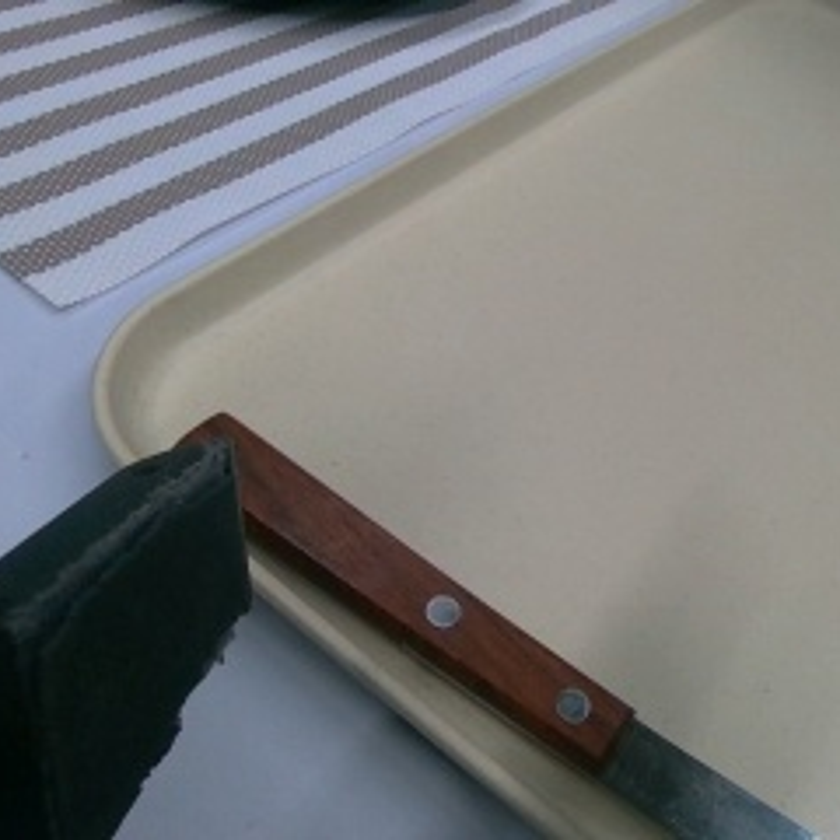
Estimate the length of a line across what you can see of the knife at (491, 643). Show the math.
True span: about 1.3 cm
Endpoints: (463, 683), (508, 621)
Span in the image = sqrt((508 - 463)^2 + (683 - 621)^2) = 77 px
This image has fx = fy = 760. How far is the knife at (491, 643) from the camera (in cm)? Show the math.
Distance = focal length * true span / span in the image = 760 * 1.3 / 77 = 12.8 cm
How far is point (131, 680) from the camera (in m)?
0.067
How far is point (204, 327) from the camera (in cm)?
17.4
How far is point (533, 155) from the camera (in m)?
0.243
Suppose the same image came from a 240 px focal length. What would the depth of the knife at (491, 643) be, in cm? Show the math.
Distance = focal length * true span / span in the image = 240 * 1.3 / 77 = 4.1 cm
